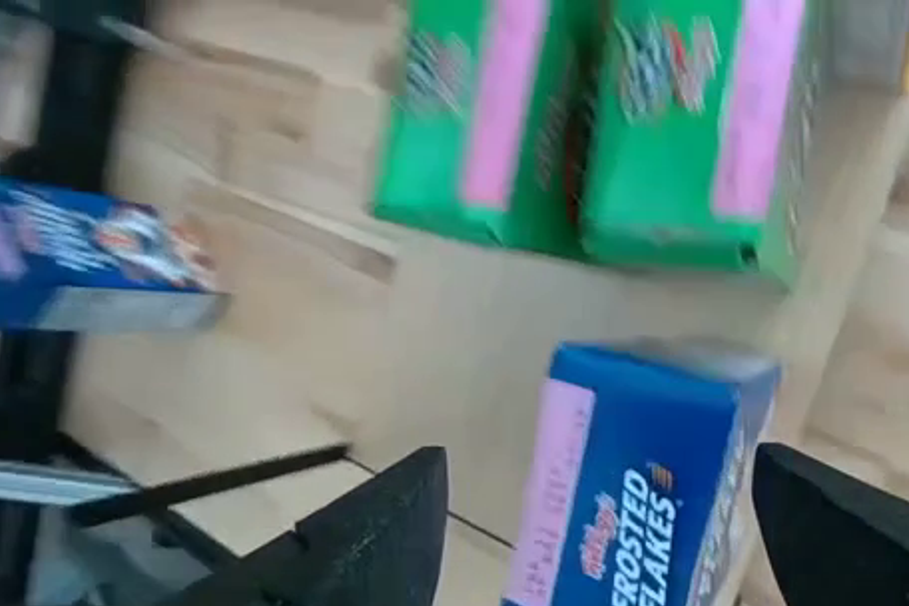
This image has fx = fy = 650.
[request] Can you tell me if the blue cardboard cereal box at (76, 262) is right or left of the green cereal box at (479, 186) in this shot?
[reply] left
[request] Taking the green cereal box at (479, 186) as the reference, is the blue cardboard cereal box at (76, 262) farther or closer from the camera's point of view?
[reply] farther
